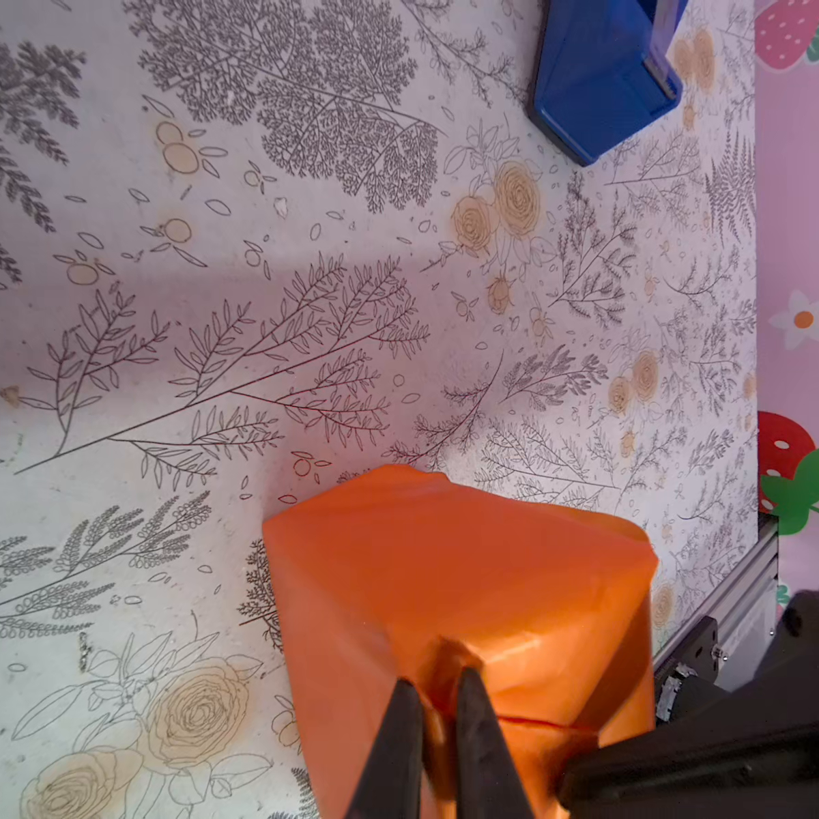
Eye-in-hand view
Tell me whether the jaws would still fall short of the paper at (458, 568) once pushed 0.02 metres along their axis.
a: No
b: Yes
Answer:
b
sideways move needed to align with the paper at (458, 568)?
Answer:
Right: 0.004 metres.
